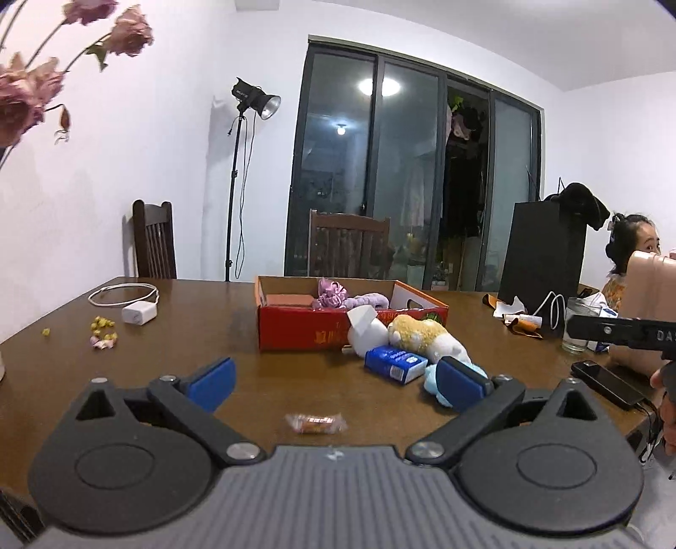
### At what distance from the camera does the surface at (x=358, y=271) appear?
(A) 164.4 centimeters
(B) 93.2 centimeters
(A) 164.4 centimeters

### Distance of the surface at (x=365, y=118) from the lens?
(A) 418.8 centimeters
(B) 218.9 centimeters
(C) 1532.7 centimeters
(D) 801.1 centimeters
(B) 218.9 centimeters

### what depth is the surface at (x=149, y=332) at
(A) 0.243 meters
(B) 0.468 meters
(B) 0.468 meters

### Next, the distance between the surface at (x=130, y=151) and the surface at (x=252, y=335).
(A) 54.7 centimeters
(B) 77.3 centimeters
(B) 77.3 centimeters

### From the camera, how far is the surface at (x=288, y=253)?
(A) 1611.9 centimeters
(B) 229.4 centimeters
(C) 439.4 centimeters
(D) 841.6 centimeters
(B) 229.4 centimeters

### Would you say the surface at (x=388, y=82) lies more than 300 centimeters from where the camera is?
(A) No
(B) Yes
(A) No

